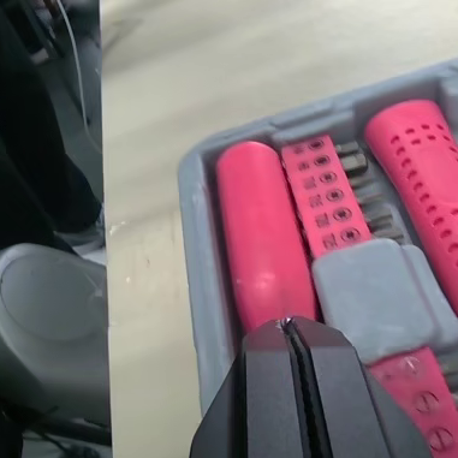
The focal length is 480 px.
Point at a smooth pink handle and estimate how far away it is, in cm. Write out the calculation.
Pixel: (261, 253)
Edge pixels: (225, 241), (300, 227)
Size in the image = √((300 - 225)² + (241 - 227)²) = 76 px
True size ≈ 2.1 cm
Distance from the camera = focal length × true size / size in the image = 480 × 2.1 / 76 = 13.3 cm
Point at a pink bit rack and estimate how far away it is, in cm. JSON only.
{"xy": [327, 198], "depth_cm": 13.4}
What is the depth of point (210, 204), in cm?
14.3
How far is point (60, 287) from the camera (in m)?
0.259
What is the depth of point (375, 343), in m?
0.105
